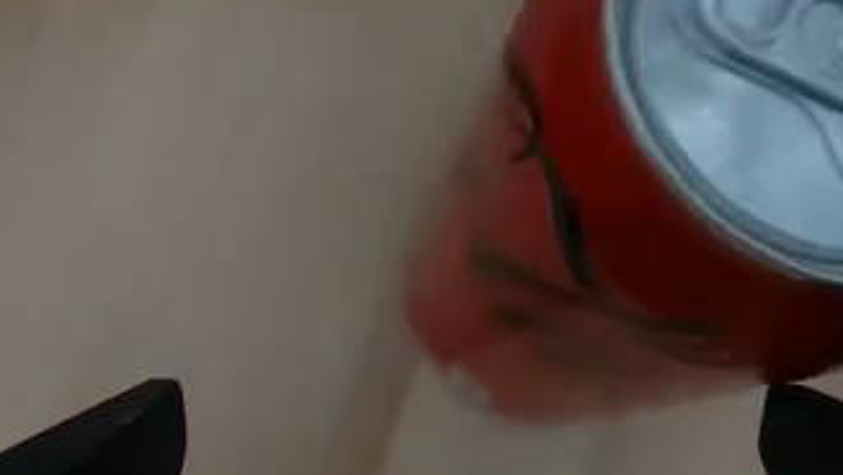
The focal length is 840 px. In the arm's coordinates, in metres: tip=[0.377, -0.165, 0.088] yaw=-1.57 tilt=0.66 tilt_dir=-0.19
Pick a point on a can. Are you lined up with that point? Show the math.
Can: at (769, 153)
Where the gripper would land if it went straight down: (394, 472)
Gap right in the picture ~ 0.023 m
Gap up in the picture ~ 0.023 m
Picture right, in the arm's axes = (cos(yaw), sin(yaw)) = (cos(-1.57), sin(-1.57)) = (0.001, -1.000)
Picture up, in the arm's axes = (-sin(yaw), cos(yaw)) = (1.000, 0.001)
Move = gap right * picture right + gap up * picture up = 0.023 * (0.001, -1.000) + 0.023 * (1.000, 0.001) = (0.023, -0.023) m
New position = tip + move = (0.377, -0.165) + (0.023, -0.023) = (0.400, -0.188) m
Distance to move = sqrt(0.023**2 + (-0.023)**2) = 0.033 m
Lined up (within 0.02 m)? 0.033 >= 0.02, so no
